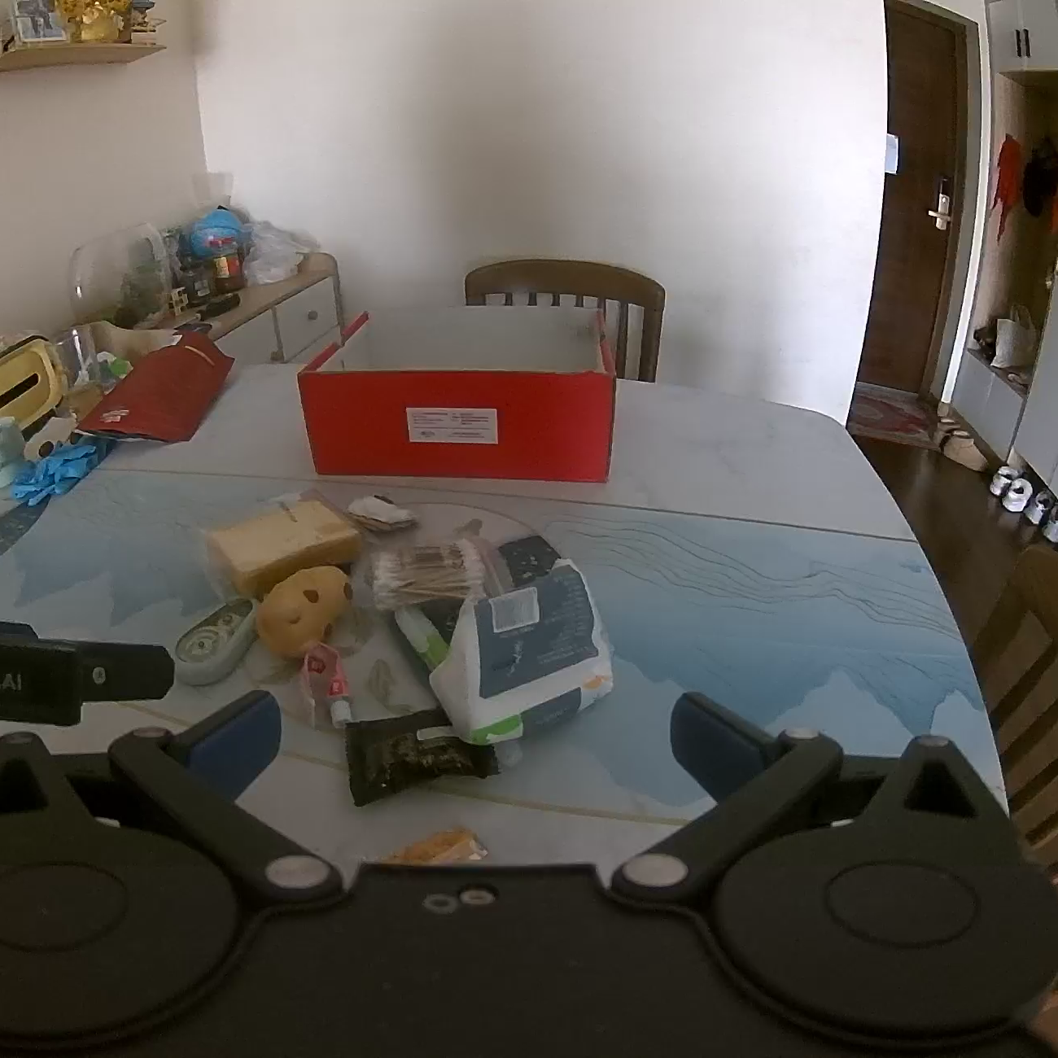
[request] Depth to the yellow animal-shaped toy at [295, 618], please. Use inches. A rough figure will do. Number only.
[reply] 14
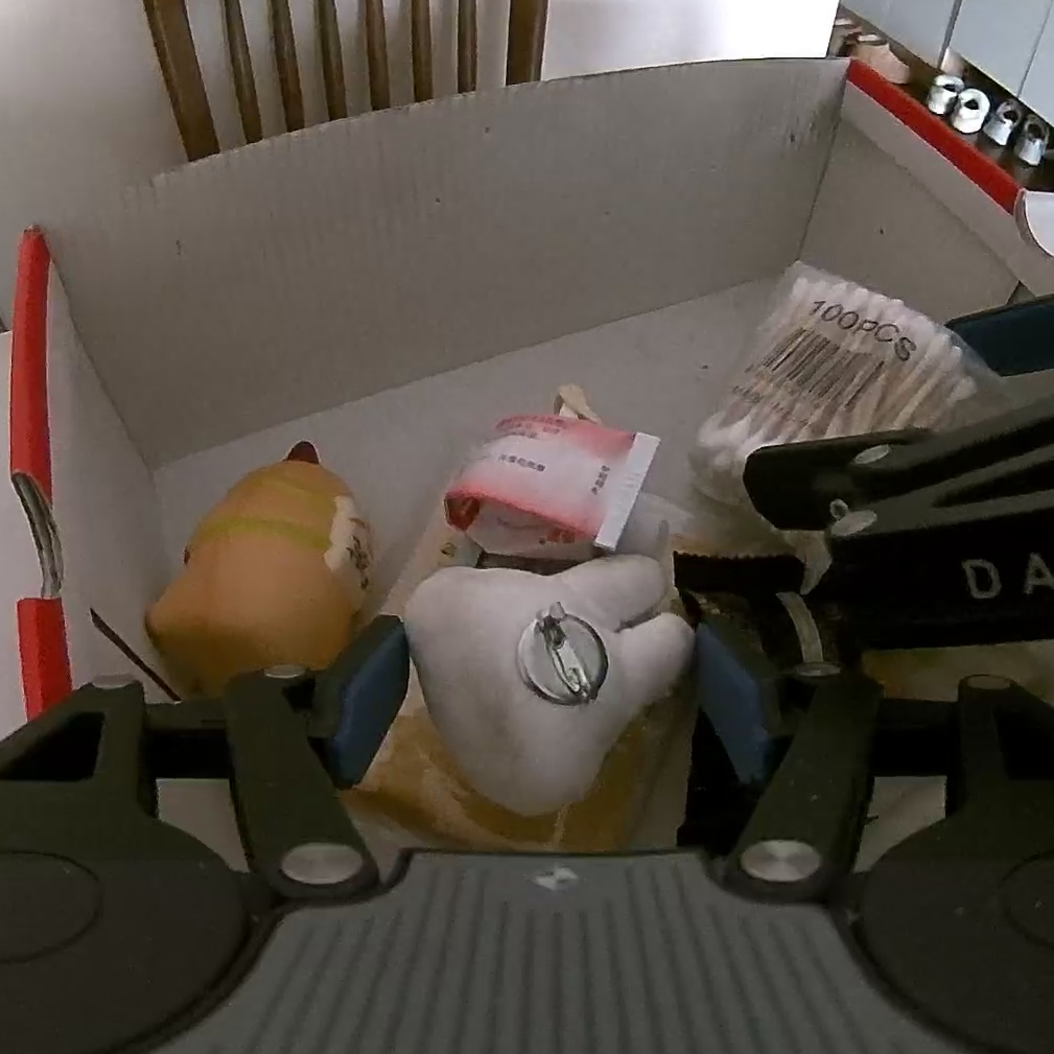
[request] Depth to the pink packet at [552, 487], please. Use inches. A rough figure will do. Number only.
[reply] 7
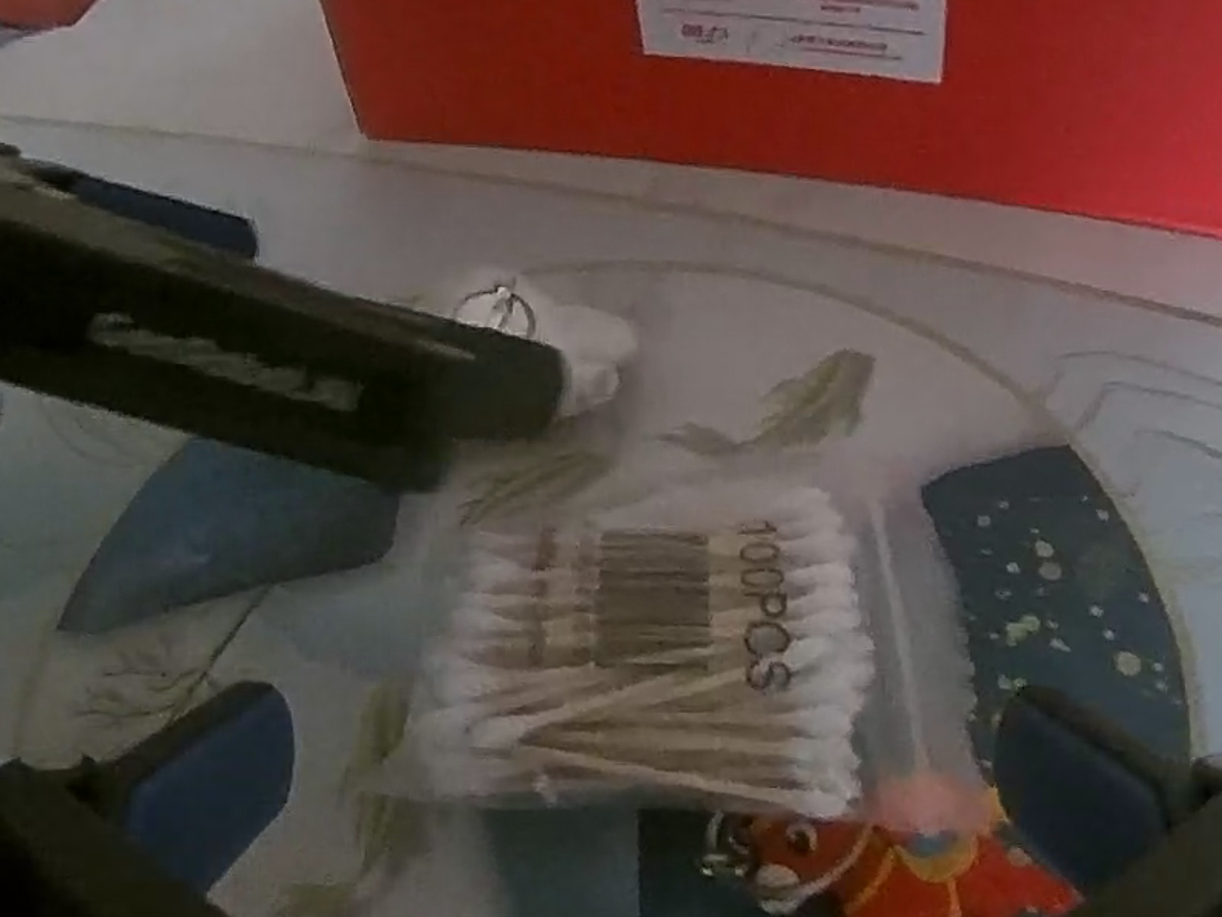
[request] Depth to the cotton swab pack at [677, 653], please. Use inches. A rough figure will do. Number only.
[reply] 7
